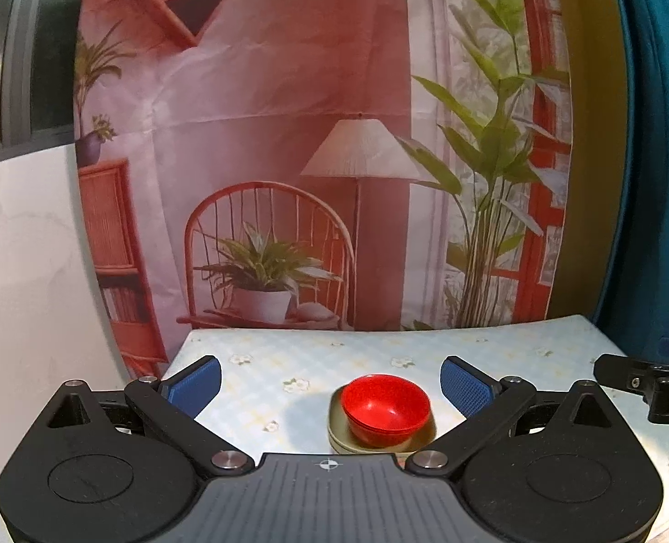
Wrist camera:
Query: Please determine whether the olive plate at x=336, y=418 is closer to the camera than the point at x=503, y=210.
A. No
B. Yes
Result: B
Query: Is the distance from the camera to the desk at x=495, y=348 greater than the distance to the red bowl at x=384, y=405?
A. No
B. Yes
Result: B
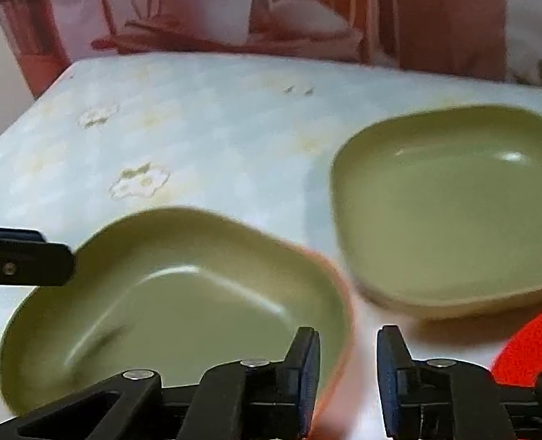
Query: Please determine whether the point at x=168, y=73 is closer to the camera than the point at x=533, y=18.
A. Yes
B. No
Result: B
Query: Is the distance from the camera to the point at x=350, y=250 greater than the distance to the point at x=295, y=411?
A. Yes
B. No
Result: A
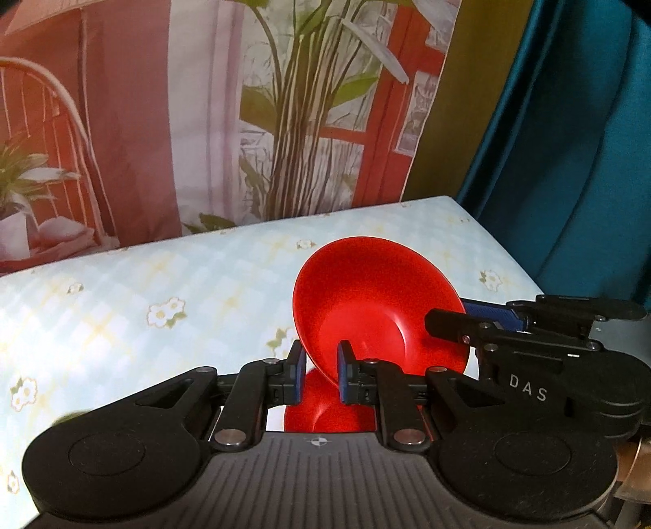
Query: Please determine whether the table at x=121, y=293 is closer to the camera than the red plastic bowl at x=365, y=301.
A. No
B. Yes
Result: A
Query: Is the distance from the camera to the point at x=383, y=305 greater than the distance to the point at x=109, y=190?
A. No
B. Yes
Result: A
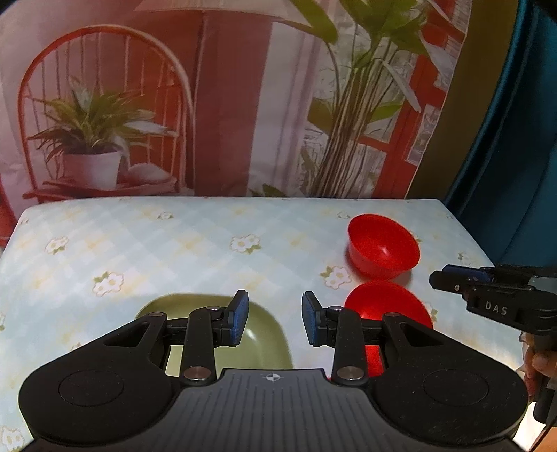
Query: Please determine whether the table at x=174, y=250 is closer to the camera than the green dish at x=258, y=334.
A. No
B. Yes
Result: A
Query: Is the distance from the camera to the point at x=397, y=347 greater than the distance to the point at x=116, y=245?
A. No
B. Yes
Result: A
